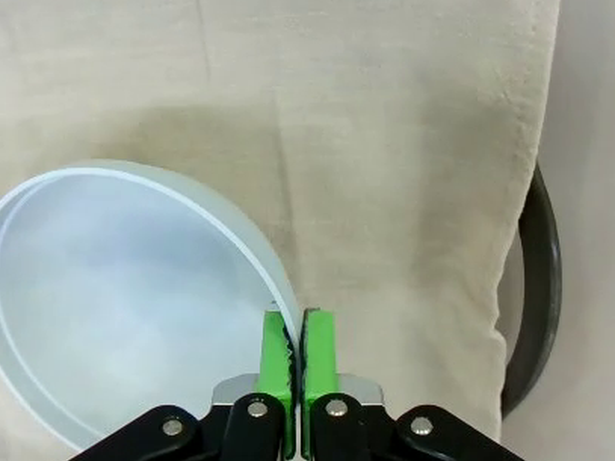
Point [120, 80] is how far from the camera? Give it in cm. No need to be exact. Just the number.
18
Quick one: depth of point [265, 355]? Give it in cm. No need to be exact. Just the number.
13
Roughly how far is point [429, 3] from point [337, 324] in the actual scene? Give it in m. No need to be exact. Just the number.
0.12
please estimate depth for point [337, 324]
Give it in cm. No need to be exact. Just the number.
21
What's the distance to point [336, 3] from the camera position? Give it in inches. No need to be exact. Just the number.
6
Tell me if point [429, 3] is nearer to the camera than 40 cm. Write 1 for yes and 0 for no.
1
